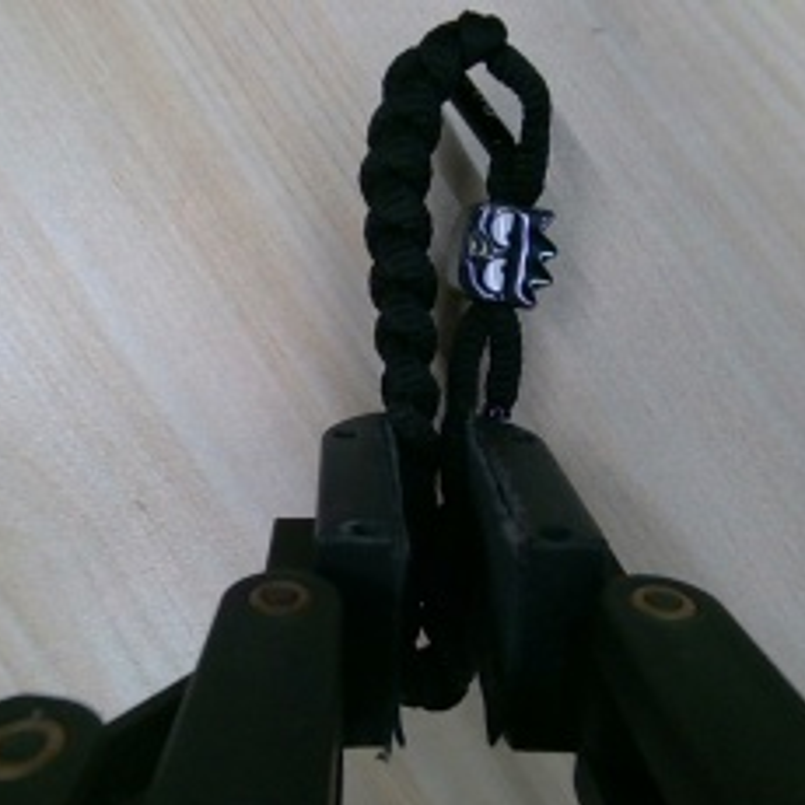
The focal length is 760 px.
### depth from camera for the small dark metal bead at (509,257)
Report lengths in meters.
0.089 meters

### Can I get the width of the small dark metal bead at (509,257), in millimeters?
10 millimeters

